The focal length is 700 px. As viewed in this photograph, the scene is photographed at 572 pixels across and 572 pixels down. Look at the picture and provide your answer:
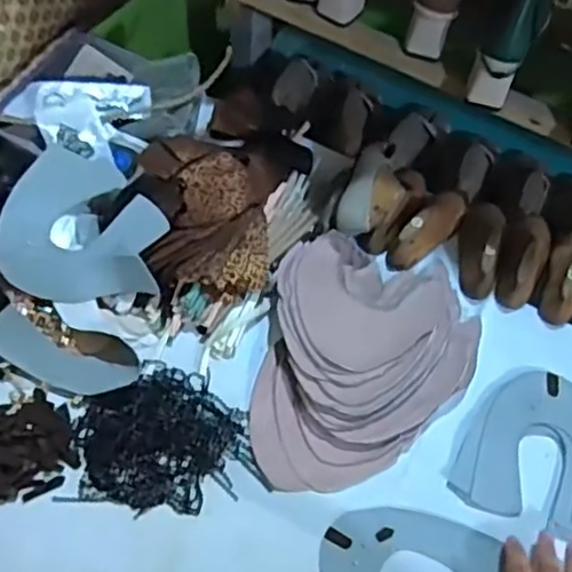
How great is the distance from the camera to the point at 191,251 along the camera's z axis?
75.1 cm

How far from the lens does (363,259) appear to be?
852 millimetres

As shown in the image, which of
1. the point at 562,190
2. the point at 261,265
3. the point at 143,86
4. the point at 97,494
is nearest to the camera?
the point at 97,494

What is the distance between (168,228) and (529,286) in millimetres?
427

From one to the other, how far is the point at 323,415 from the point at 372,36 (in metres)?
0.530

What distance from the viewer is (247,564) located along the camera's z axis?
25.98 inches

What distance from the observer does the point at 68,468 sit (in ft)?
2.259

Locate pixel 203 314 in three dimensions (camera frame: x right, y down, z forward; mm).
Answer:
(-91, 31, 774)

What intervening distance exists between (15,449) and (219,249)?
291 millimetres

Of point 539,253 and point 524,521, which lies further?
point 539,253

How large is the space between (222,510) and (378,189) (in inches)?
15.48

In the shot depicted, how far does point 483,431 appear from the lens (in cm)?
73.9

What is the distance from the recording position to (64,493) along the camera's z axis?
2.213 ft

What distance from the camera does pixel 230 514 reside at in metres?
0.680

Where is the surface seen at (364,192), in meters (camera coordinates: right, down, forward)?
(0.089, -0.106, 0.811)

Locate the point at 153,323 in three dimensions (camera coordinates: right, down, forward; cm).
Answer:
(-14.6, 4.2, 77.8)

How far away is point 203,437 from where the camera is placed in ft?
2.314

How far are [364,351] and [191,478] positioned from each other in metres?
0.217

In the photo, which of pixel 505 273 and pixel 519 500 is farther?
pixel 505 273

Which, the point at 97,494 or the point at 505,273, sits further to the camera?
the point at 505,273

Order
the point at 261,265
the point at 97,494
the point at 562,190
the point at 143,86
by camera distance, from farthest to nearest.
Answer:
1. the point at 562,190
2. the point at 143,86
3. the point at 261,265
4. the point at 97,494

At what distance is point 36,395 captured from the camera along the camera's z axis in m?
0.726

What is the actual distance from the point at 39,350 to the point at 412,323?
399 millimetres
